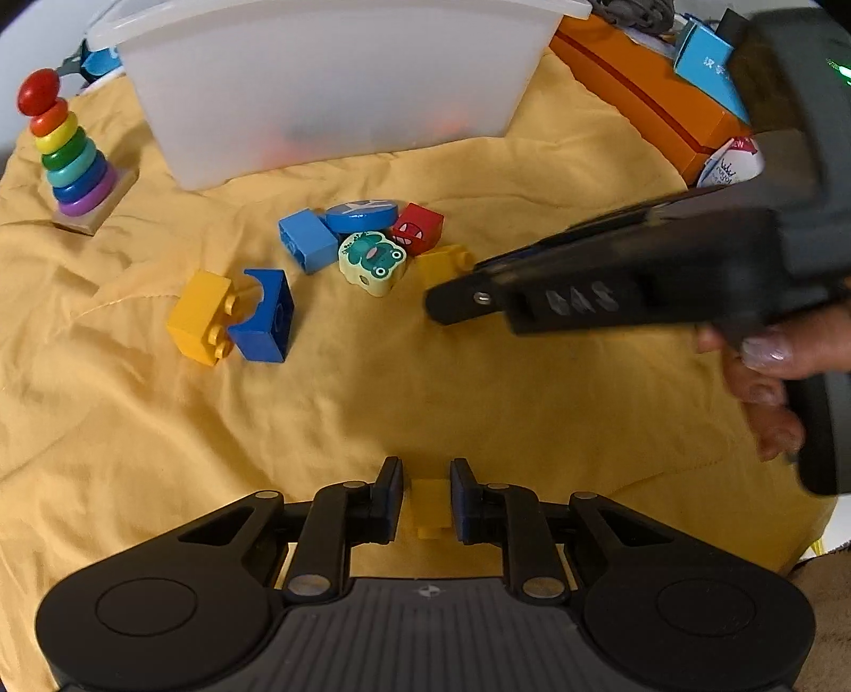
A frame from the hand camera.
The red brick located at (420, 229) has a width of 2.5 centimetres.
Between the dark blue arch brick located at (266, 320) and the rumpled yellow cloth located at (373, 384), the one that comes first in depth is the dark blue arch brick.
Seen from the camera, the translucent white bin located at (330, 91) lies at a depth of 17.0 centimetres.
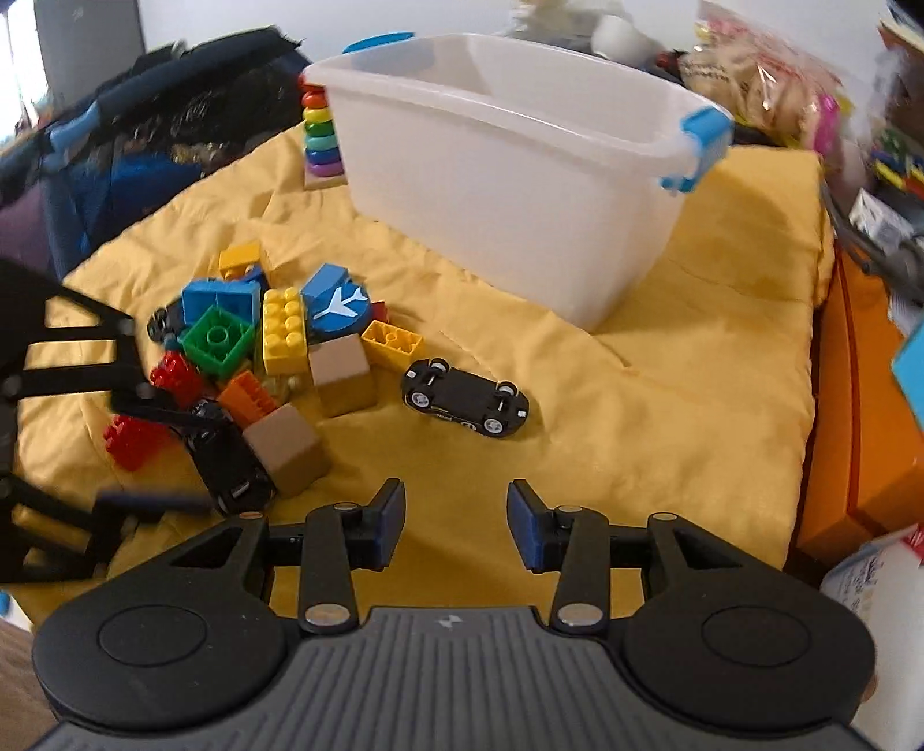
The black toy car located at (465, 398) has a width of 2.7 centimetres.
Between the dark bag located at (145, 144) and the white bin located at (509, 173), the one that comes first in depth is the white bin.
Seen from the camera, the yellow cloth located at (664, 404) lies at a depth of 21.9 centimetres.
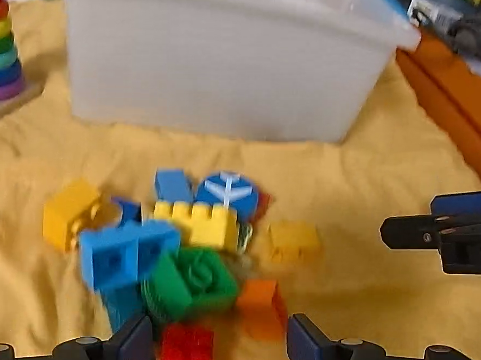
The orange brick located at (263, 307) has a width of 2.6 centimetres.
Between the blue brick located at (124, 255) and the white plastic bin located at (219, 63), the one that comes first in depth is the blue brick.
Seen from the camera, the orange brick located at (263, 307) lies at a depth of 20.0 centimetres.
